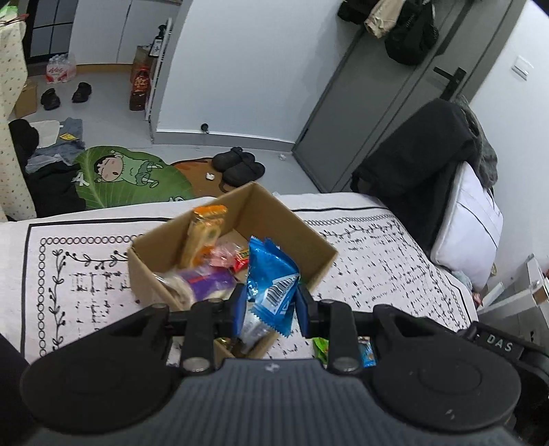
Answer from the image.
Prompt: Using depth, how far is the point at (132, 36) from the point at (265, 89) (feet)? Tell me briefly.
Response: 4.5 feet

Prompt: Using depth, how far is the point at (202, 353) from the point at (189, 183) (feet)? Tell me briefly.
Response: 3.6 feet

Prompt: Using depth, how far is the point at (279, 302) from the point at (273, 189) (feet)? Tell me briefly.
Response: 3.9 feet

